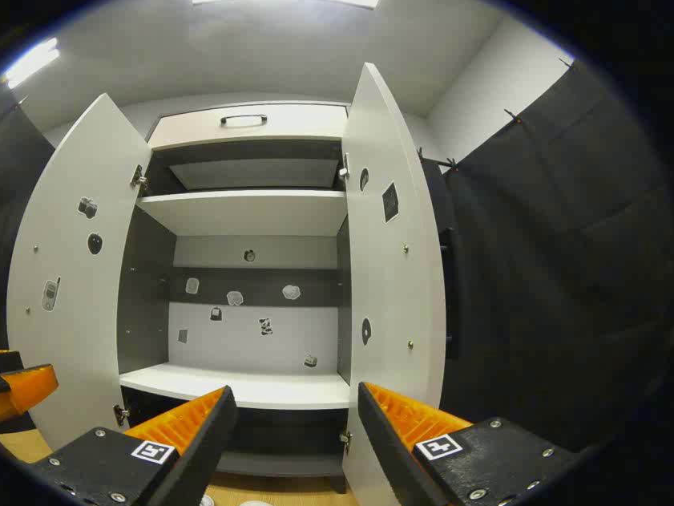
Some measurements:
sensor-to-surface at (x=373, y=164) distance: 34.5 cm.
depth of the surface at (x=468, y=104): 148.8 cm.
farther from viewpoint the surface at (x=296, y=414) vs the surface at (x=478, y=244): The surface at (x=478, y=244).
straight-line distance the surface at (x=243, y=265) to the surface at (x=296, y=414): 53.4 cm.
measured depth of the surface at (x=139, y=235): 46.9 cm.
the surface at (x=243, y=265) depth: 72.4 cm.
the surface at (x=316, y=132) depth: 53.6 cm.
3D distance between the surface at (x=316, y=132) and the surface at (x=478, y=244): 82.8 cm.
